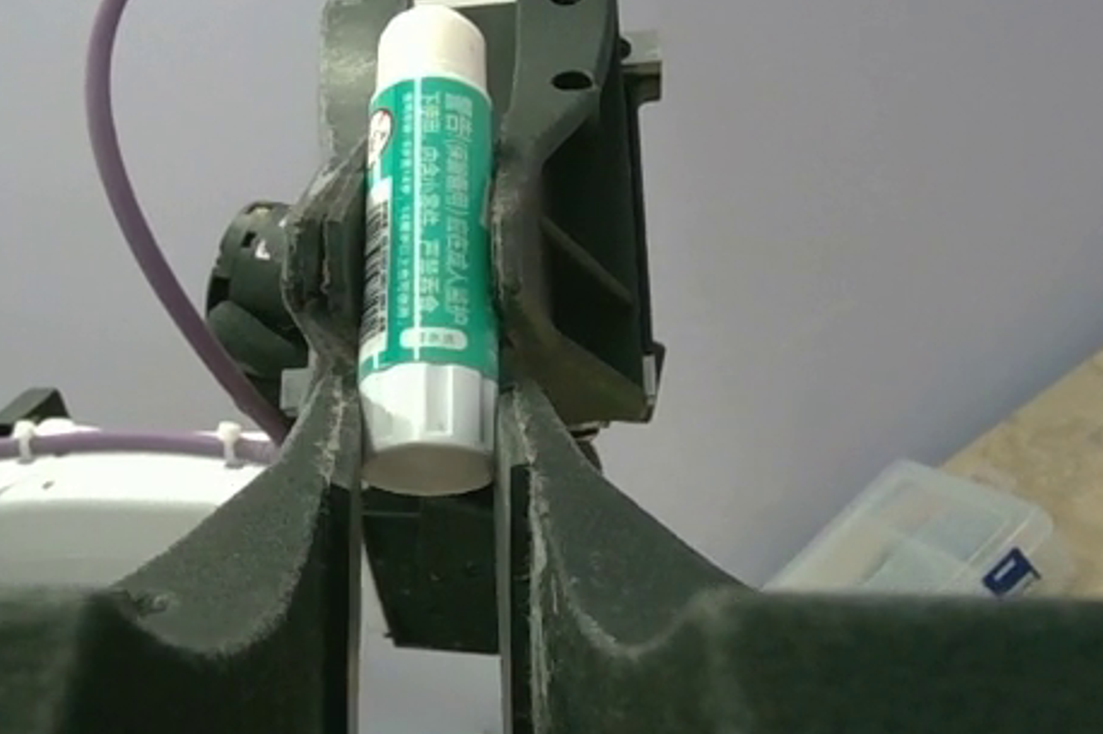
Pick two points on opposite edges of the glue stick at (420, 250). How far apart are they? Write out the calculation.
Real size ≈ 1.7 cm
Endpoints: (364, 250), (487, 250)
Size in the image = 487 - 364 = 123 px
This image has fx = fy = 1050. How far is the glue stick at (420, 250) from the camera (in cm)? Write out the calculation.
Distance = focal length · real size / size in the image = 1050 · 1.7 / 123 = 14.5 cm
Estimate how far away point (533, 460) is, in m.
0.122
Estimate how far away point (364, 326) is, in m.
0.144
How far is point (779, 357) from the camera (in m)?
0.755
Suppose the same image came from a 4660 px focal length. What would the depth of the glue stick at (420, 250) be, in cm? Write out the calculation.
Distance = focal length · real size / size in the image = 4660 · 1.7 / 123 = 64.4 cm
